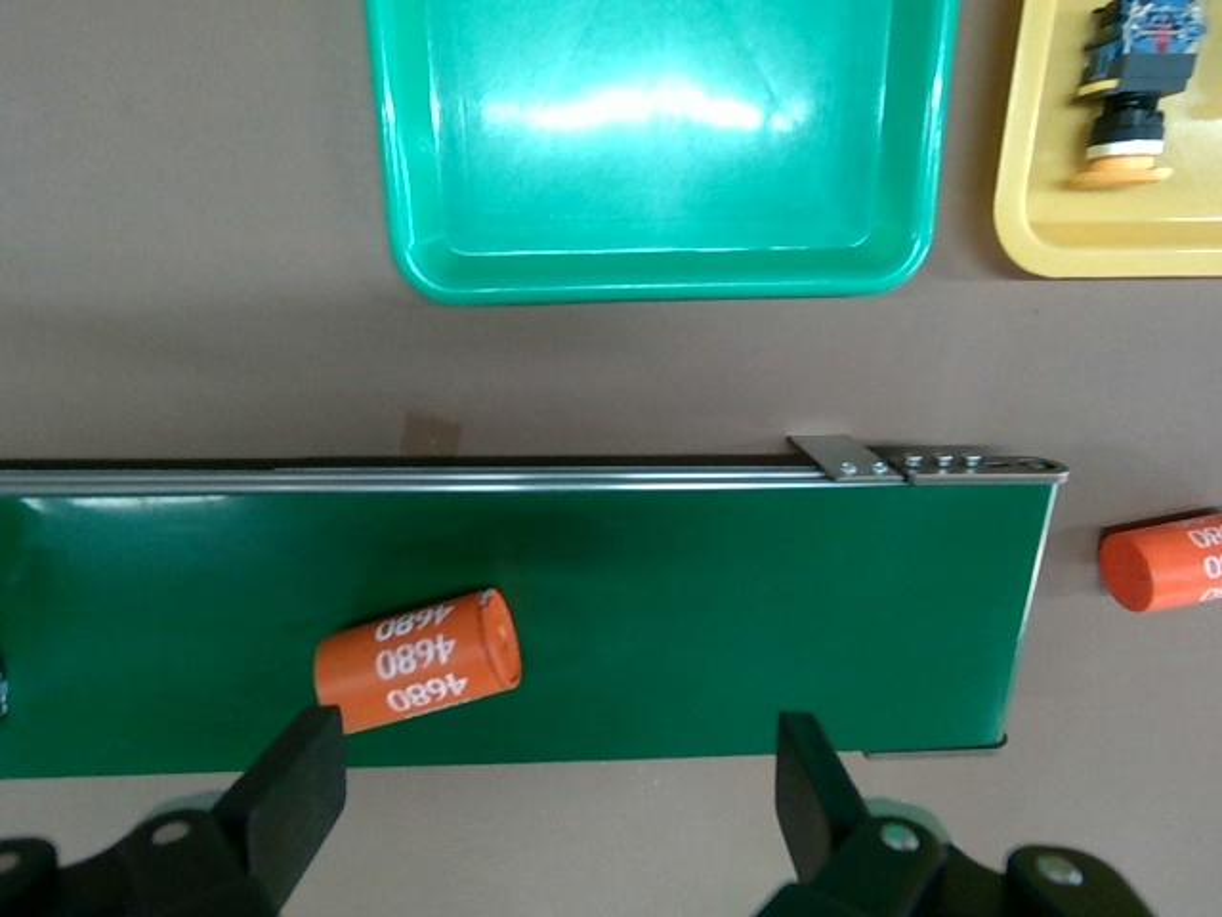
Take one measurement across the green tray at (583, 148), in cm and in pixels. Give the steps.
Real span ≈ 25.1 cm
Edge pixels: (384, 152), (940, 152)
Span in the image = 940 − 384 = 556 px
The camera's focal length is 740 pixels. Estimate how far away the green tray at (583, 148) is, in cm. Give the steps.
Depth = focal length × real span / span in the image = 740 × 25.1 / 556 = 33.4 cm
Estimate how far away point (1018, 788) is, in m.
0.483
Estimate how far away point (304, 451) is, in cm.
38.8
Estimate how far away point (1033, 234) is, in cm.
34.9
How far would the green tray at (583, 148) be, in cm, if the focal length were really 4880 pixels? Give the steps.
Depth = focal length × real span / span in the image = 4880 × 25.1 / 556 = 220.3 cm
